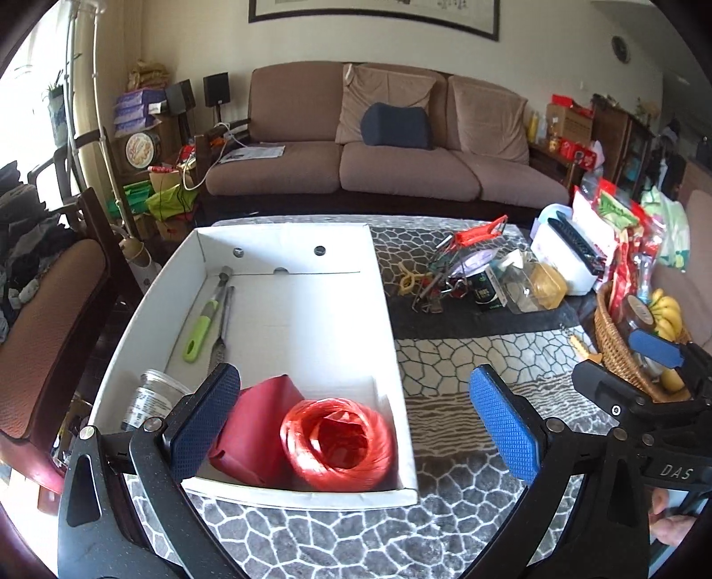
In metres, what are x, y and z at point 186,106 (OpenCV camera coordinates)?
(-1.048, -1.127, 1.198)

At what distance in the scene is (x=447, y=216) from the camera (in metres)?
1.159

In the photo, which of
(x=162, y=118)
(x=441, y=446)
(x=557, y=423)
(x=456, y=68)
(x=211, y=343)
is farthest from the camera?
(x=456, y=68)

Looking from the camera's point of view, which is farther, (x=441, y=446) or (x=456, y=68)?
(x=456, y=68)

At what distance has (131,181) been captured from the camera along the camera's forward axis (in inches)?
47.79

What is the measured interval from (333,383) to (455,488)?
202 mm

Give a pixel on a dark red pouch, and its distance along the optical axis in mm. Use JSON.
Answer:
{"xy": [256, 422], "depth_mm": 224}

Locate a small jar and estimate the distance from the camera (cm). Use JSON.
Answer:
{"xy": [148, 396], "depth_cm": 20.7}

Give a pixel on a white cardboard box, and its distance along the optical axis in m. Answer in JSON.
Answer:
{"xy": [337, 320], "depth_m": 0.415}

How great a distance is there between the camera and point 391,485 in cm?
19.1

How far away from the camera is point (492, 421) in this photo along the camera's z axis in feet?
0.268

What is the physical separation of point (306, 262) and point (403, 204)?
0.779m

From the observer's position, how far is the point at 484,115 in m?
1.273

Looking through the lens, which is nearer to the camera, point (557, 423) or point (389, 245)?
point (557, 423)

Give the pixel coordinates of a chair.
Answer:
(48, 321)

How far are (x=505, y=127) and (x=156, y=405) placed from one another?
6.290 ft

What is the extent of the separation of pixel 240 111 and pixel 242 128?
164 millimetres

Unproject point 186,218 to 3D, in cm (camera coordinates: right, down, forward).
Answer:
(-86.5, -35.6, 120.1)

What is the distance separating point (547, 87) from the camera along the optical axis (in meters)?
1.314

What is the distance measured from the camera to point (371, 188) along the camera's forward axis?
108.2 centimetres

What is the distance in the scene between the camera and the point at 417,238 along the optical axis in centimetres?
61.1
